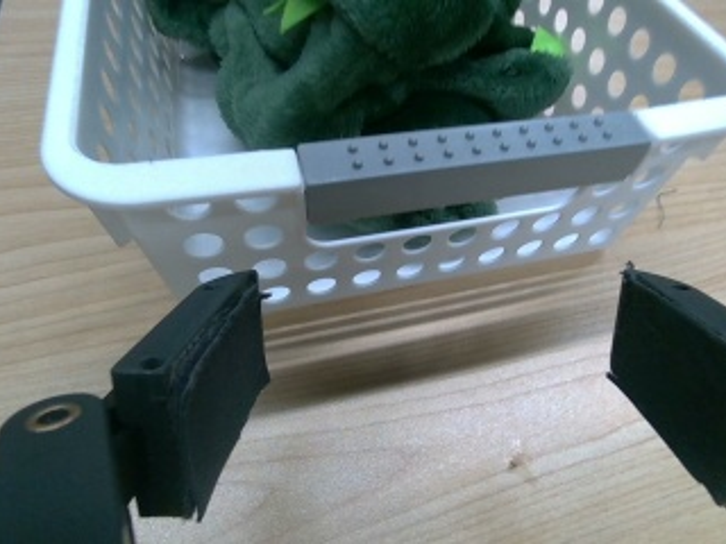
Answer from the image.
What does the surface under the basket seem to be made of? It seems to be made of wood, with a light grain showing.
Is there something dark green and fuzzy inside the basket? Yes, there is.
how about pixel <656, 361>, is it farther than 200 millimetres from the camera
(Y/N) N
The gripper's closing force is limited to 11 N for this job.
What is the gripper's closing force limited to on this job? The closing force is limited to 11 N.
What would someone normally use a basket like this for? Storing and carrying things
